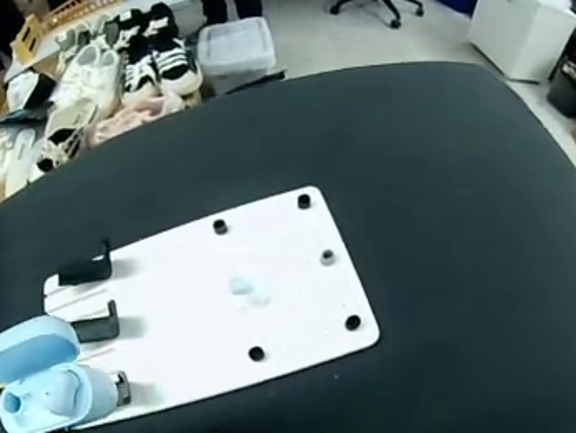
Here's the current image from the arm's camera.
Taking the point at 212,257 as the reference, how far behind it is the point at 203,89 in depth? Approx. 1103 millimetres.
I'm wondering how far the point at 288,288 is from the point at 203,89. Approx. 1326 millimetres.
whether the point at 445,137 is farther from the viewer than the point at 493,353 Yes.
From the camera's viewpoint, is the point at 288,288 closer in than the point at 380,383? No.
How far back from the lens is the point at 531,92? Approx. 1694 millimetres.
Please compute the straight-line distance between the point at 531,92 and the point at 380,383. Approx. 2238 millimetres.
